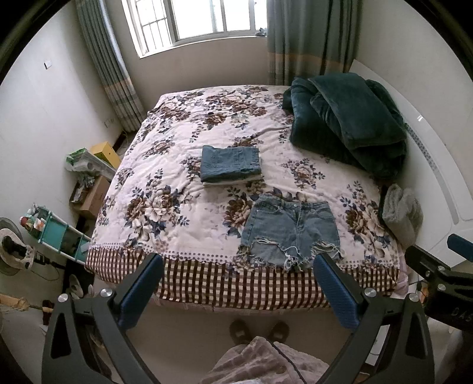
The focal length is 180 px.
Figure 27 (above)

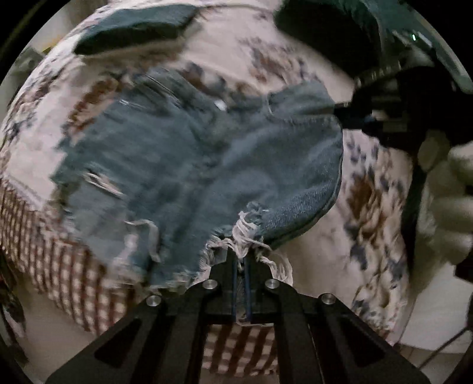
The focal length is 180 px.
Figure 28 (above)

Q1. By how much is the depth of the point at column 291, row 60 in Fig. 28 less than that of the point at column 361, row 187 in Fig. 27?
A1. 0.413 metres

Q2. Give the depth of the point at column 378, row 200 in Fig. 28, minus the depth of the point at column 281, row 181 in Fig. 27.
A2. -0.511 metres

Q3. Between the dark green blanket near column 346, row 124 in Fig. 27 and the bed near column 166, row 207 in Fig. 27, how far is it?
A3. 1.100 metres

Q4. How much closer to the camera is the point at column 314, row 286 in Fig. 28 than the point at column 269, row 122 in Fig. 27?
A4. 0.860 metres

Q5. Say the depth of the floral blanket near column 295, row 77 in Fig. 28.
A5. 0.484 metres

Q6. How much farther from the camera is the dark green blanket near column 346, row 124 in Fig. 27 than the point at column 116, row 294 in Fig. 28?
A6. 0.560 metres

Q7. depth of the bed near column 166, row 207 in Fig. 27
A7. 0.915 metres

